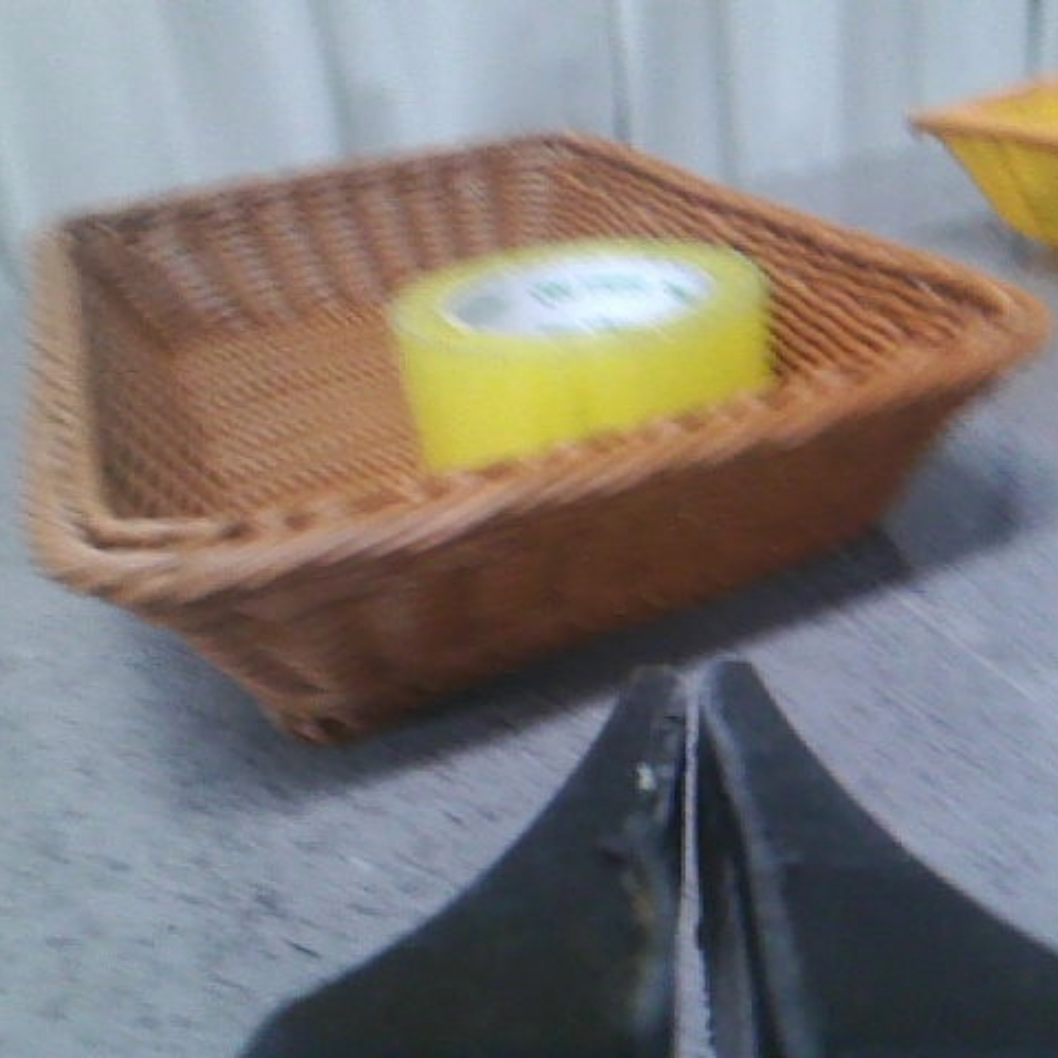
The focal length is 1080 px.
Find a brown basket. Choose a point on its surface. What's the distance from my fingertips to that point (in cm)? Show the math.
Where the fingertips would meet: at (678, 793), depth ≈ 11.6 cm
Brown basket: at (640, 497), depth ≈ 22.6 cm
Ahead = object depth − fingertip depth = 22.6 − 11.6 = 11.0 cm
Right of the fingertips ≈ -0.8 cm
Down from the fingertips ≈ -3.1 cm
Distance = √(ahead² + right² + down²) = √(11.0² + (-0.8)² + (-3.1)²) = 11.5 cm
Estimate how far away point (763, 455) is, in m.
0.231
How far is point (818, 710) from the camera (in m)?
0.248
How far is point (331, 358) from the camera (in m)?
0.431
